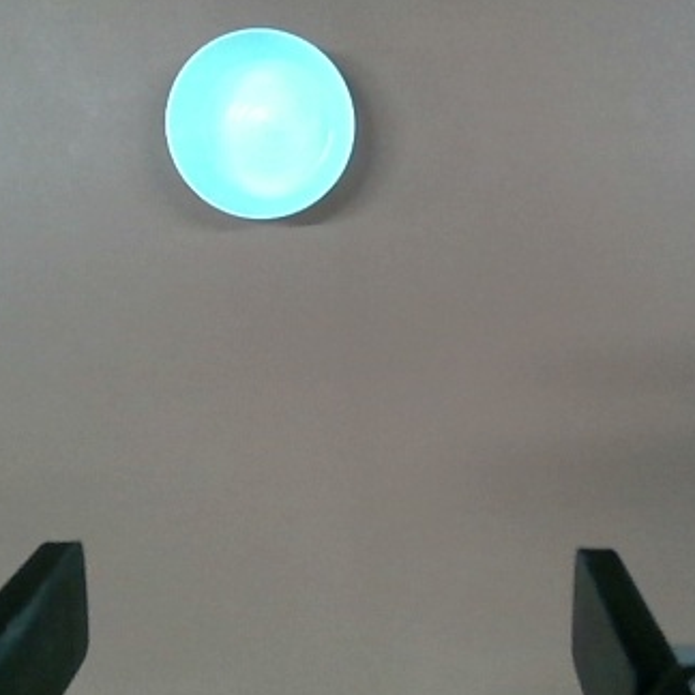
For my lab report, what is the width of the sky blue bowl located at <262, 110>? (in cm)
12

